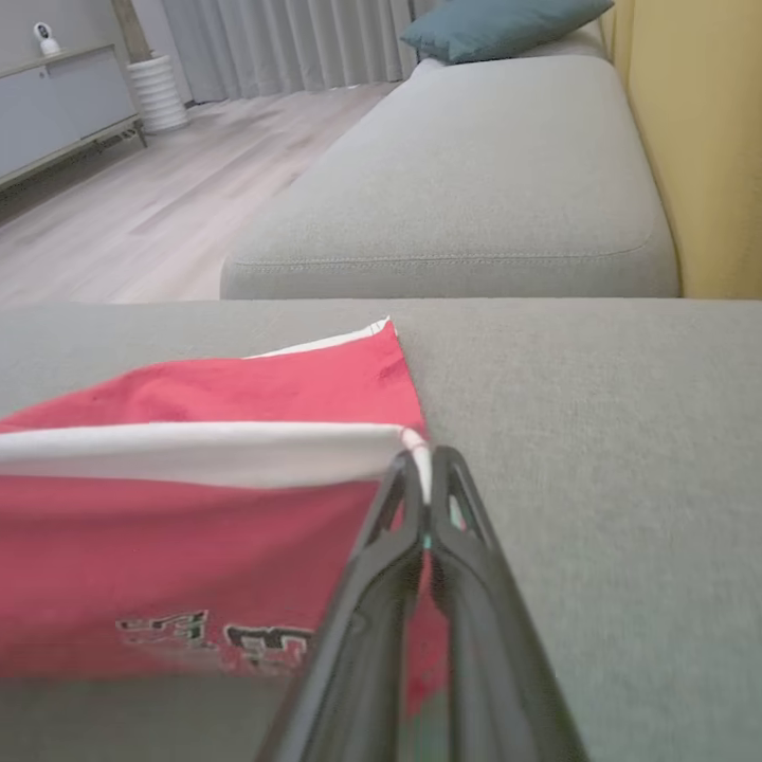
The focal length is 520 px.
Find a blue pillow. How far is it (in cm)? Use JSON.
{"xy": [500, 26], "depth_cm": 135.9}
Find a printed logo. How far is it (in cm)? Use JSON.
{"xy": [220, 635], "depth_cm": 17.5}
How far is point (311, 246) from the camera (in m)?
0.631
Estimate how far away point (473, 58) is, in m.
1.374
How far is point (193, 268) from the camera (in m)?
1.500
